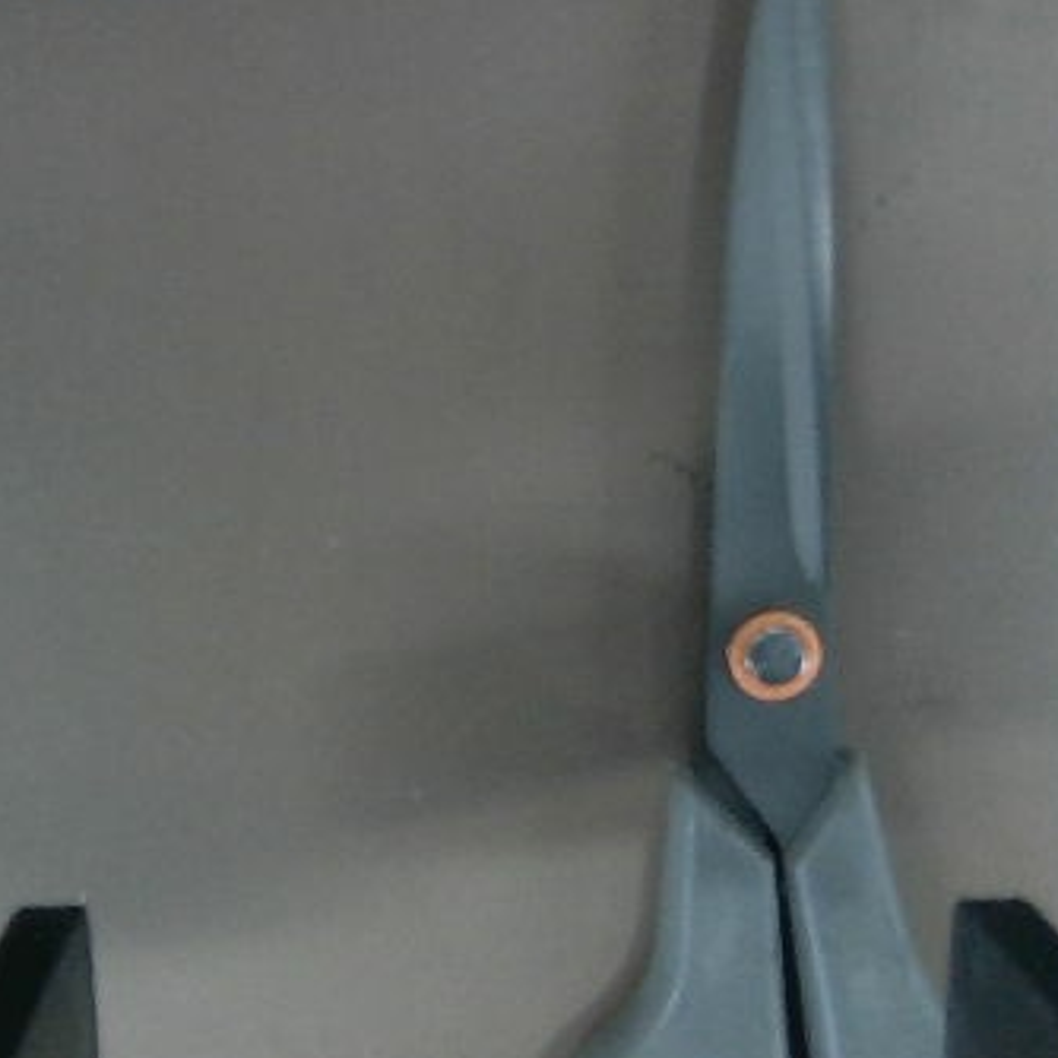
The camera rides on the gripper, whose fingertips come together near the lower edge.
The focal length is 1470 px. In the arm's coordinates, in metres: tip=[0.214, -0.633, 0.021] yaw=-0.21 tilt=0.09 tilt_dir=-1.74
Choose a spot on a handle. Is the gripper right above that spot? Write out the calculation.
Handle: at (701, 1031)
Going straight down, the gripper lands at: (499, 968)
Gap right in the image ≈ 0.024 m
Gap up in the image ≈ -0.006 m
Image right, in the arm's axes = (cos(yaw), sin(yaw)) = (cos(-0.21), sin(-0.21)) = (0.978, -0.208)
Image up, in the arm's axes = (-sin(yaw), cos(yaw)) = (0.208, 0.978)
Move = gap right × image right + gap up × image up = 0.024 × (0.978, -0.208) + (-0.006) × (0.208, 0.978) = (0.022, -0.011) m
New position = tip + move = (0.214, -0.633) + (0.022, -0.011) = (0.236, -0.644) m
Length of the move = √(0.022² + (-0.011)²) = 0.025 m
Lined up (within 0.02 m)? 0.025 ≥ 0.02, so no
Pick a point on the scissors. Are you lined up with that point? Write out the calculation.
Scissors: at (780, 1005)
Going straight down, the gripper lands at: (499, 968)
Gap right in the image ≈ 0.034 m
Gap up in the image ≈ -0.004 m
Image right, in the arm's axes = (cos(yaw), sin(yaw)) = (cos(-0.21), sin(-0.21)) = (0.978, -0.208)
Image up, in the arm's axes = (-sin(yaw), cos(yaw)) = (0.208, 0.978)
Move = gap right × image right + gap up × image up = 0.034 × (0.978, -0.208) + (-0.004) × (0.208, 0.978) = (0.032, -0.011) m
New position = tip + move = (0.214, -0.633) + (0.032, -0.011) = (0.246, -0.644) m
Length of the move = √(0.032² + (-0.011)²) = 0.034 m
Lined up (within 0.02 m)? 0.034 ≥ 0.02, so no
